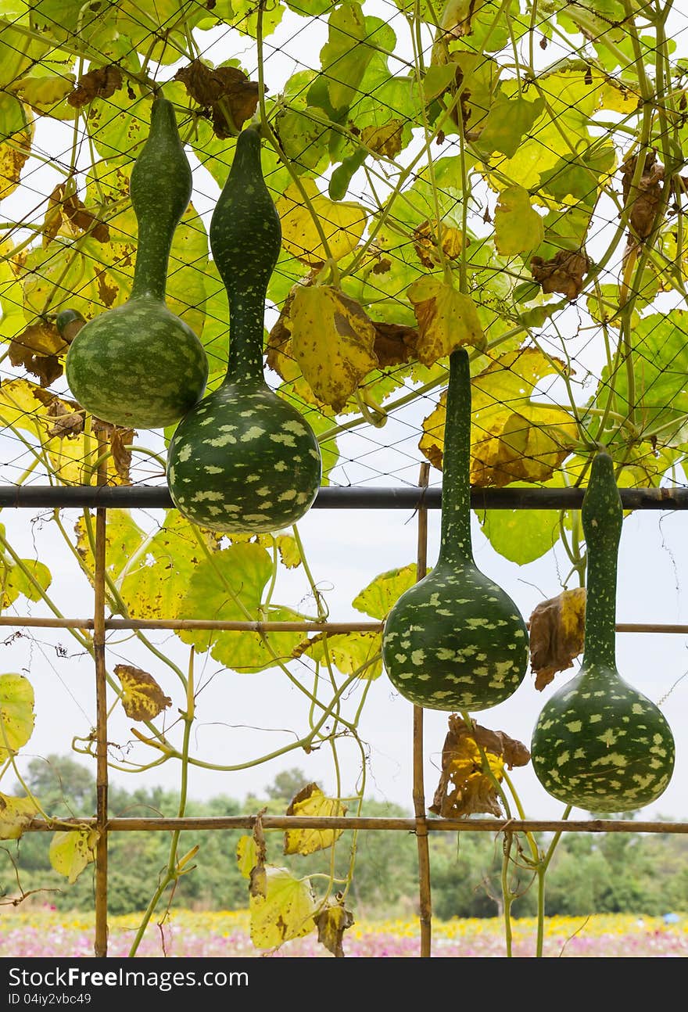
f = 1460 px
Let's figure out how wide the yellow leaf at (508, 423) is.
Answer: ~13cm
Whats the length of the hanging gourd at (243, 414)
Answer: ~32cm
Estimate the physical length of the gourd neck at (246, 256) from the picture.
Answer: ~20cm
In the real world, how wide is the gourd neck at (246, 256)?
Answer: ~5cm
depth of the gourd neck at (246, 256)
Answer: ~116cm
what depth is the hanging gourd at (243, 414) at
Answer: ~114cm
